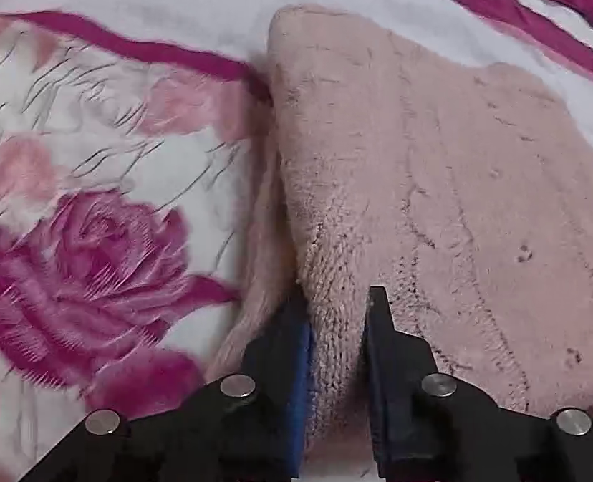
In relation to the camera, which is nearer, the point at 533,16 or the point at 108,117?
the point at 108,117

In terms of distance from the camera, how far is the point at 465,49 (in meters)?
0.328

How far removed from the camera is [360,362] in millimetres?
106

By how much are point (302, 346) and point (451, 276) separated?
0.066m

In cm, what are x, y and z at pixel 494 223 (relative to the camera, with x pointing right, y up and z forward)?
(7.7, 0.5, 16.0)

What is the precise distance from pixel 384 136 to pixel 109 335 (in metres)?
0.124

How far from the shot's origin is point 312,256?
122 mm

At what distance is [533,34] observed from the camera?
1.385 feet

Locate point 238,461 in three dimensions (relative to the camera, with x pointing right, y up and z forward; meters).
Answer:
(-0.010, -0.037, 0.067)

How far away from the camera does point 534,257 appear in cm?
15.7

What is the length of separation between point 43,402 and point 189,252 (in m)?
0.078

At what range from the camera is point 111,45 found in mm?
192

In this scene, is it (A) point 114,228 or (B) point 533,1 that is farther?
(B) point 533,1

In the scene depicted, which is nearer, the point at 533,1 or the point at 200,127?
the point at 200,127

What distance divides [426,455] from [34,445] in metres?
0.116

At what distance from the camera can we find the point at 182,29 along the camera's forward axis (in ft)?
0.700

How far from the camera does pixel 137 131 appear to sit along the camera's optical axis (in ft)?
0.599

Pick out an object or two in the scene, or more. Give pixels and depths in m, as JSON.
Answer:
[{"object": "pale pink knitted garment", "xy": [451, 208], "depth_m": 0.155}]
